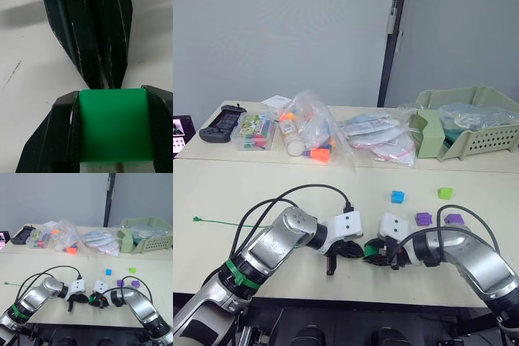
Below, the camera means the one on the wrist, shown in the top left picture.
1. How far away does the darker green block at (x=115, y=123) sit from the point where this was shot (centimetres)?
Roughly 8.3 centimetres
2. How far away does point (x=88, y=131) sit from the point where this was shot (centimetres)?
Roughly 8.3 centimetres
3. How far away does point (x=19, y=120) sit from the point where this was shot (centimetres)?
Roughly 11.8 centimetres
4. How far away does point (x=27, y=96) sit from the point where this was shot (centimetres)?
Roughly 12.2 centimetres
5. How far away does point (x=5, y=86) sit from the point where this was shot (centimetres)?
Roughly 12.6 centimetres
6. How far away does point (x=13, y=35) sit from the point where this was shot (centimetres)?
Roughly 13.8 centimetres
